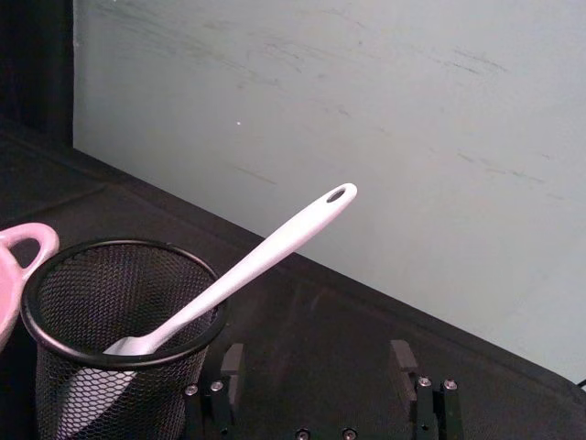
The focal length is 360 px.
How far from the camera would you say the point at 36,305 is (inches)? Just the number.
Answer: 5.9
Would you say the point at 46,276 or the point at 442,188 is farther from the camera?
Answer: point at 442,188
How far does the camera sit from the point at 222,62 (inches)? Just the number.
Answer: 27.6
Please report the distance between the lens and the point at 270,114. [inches] Just the number.
Answer: 27.9
Could you estimate how far the point at 171,181 is from the camera (inches)? Just the number.
Answer: 33.0
If I drew a straight line from the point at 442,188 to the point at 171,181, how long would it be (inches)? Just the number.
Answer: 23.0
